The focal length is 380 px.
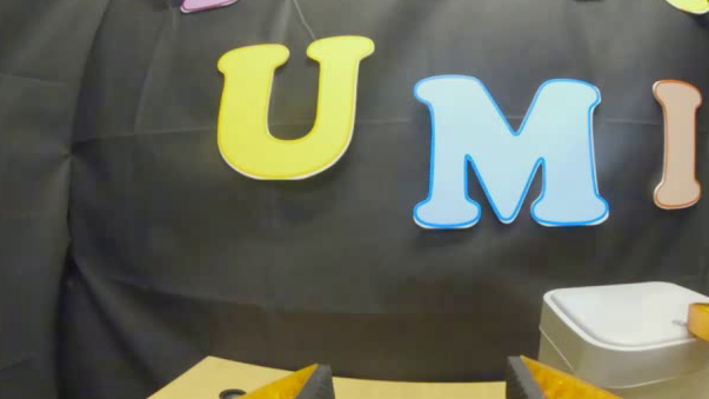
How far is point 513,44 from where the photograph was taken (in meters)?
0.63

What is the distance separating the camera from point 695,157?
52.4cm

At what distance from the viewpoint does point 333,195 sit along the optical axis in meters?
0.71

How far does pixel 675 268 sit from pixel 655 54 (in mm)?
516

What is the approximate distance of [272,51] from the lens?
0.72m

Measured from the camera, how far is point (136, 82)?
0.78 m

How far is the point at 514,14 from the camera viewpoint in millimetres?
625

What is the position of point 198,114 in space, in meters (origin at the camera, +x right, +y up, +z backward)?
(-0.347, 0.206, -0.755)

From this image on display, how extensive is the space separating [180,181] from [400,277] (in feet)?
1.71

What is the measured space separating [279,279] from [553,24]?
0.82 m

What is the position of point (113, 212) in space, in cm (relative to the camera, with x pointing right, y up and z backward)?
(-61.2, -3.5, -80.7)

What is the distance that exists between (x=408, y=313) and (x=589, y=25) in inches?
29.73

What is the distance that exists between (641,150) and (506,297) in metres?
0.42

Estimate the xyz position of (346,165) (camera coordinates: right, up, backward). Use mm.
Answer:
(-16, 73, -706)

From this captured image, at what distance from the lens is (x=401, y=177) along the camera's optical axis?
0.69 meters

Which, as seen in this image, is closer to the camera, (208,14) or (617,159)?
(617,159)

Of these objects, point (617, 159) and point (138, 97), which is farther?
point (138, 97)

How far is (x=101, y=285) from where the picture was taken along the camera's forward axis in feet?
2.73

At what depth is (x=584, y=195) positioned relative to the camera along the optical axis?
584 millimetres

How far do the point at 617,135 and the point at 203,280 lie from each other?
2.990 ft

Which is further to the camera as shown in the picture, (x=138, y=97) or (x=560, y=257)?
(x=138, y=97)
